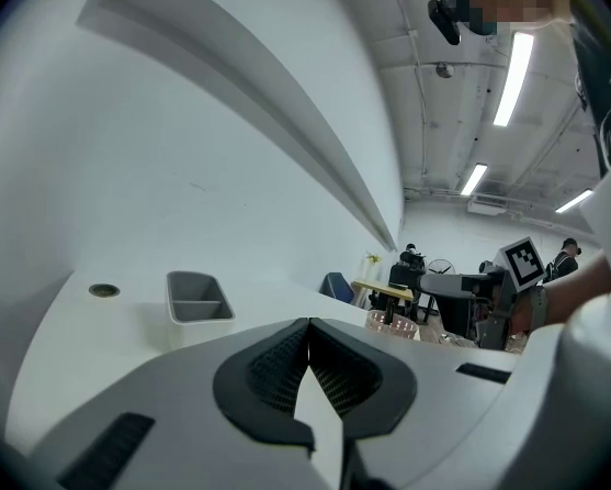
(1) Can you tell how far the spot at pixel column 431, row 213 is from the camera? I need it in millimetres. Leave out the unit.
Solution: 4179
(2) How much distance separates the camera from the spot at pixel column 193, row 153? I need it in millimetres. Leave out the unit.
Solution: 386
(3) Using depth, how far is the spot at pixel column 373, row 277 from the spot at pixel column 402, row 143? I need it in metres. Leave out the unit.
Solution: 2.578
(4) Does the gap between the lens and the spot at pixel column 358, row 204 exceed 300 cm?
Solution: no
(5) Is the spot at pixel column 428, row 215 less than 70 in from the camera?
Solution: no
